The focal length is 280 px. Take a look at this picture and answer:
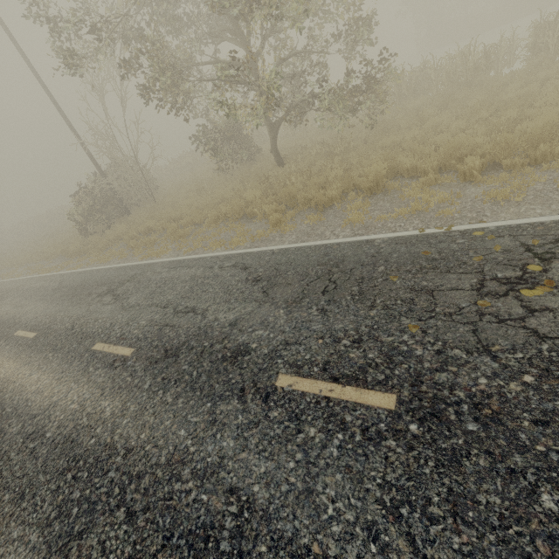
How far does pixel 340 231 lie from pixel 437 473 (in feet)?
17.5

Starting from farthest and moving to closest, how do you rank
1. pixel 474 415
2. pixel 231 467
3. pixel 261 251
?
1. pixel 261 251
2. pixel 231 467
3. pixel 474 415

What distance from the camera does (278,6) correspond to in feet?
23.6

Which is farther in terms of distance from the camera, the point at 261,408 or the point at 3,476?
the point at 3,476

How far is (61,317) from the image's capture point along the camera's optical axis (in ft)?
28.3

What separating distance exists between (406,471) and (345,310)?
7.33 ft

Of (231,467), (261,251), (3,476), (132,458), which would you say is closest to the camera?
(231,467)

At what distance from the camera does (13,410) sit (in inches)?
223

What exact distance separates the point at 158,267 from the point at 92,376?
14.1ft

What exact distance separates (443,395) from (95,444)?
476 centimetres

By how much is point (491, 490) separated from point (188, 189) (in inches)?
749

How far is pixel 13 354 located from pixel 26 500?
18.5 ft

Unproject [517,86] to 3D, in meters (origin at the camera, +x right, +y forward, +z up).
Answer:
(8.25, 9.69, 6.71)

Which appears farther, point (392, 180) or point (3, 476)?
point (392, 180)

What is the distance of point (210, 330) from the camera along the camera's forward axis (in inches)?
207

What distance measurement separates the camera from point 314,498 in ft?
8.60

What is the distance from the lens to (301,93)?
48.6ft

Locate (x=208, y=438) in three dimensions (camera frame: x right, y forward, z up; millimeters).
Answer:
(-896, 3520, -1996)

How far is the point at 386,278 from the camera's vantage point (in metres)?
4.64

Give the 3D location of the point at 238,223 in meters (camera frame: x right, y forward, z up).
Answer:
(-1.52, 10.22, 2.06)

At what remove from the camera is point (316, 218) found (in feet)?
25.9

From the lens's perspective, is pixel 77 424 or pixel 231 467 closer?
pixel 231 467

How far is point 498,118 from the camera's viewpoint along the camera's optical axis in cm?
802
